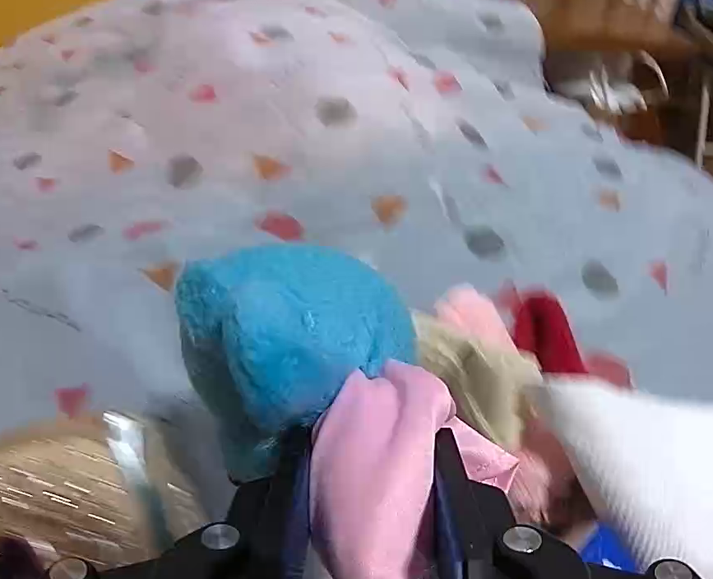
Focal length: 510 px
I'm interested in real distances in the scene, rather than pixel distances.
- What's the spatial distance between the spot at 74,564 and the spot at 486,171?
- 42.5 cm.
- What's the distance between the spot at 41,429 and the spot at 560,414?
- 21.3 cm.
- Depth check: is the spot at 560,414 in front of the spot at 74,564 from the camera's point of view? True or false?
- False.
- So how far away from us is the spot at 473,526 in this picture?
- 7.5 cm.
- Need to know if the spot at 287,493 is further from the camera than the spot at 486,171. True or false?
- False.
- I need the depth offset of the spot at 53,327 relative to the spot at 41,429, please.
- 14.1 cm.
- Can you estimate how far the spot at 53,327 is from the spot at 473,526?
- 31.6 cm.
